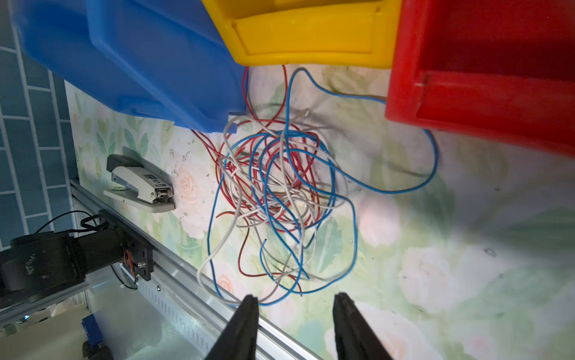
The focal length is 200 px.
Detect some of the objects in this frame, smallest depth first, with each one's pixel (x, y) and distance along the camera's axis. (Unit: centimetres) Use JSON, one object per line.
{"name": "blue plastic bin", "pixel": [173, 49], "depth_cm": 12.2}
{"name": "yellow plastic bin", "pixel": [255, 32], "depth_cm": 13.1}
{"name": "white cable", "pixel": [291, 206], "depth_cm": 18.7}
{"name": "white stapler", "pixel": [141, 189], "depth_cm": 28.0}

